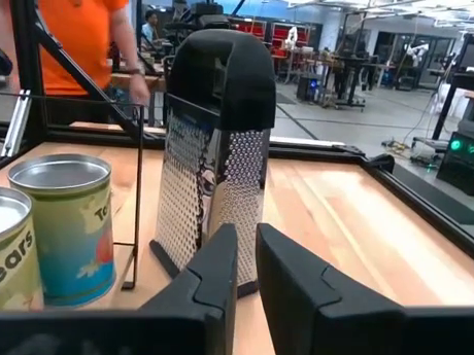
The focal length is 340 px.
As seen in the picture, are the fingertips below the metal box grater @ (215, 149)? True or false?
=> true
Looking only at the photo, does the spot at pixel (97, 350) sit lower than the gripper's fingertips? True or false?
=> true
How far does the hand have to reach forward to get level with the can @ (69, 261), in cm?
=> around 9.8cm
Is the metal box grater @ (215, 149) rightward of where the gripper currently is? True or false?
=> false
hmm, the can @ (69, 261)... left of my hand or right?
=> left
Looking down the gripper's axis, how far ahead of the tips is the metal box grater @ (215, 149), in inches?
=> around 6.7in
